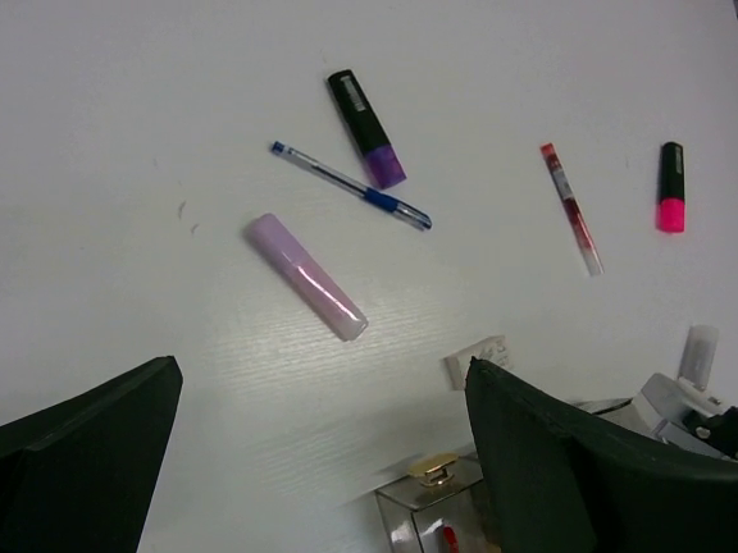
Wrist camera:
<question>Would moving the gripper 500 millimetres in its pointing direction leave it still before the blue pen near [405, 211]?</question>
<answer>No.</answer>
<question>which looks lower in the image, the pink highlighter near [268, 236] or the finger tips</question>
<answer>In the image, the finger tips appear lower than the pink highlighter near [268, 236].</answer>
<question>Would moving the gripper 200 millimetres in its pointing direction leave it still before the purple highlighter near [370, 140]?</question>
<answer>Yes.</answer>
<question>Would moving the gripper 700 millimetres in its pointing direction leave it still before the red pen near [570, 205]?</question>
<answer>No.</answer>
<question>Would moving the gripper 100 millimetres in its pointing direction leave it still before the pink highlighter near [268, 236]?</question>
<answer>Yes.</answer>
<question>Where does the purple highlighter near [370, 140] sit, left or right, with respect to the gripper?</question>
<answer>Right, I think.</answer>
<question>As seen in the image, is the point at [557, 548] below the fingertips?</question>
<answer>Yes.</answer>
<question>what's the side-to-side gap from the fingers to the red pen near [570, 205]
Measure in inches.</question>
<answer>My estimate is 9.5 inches to the right.</answer>
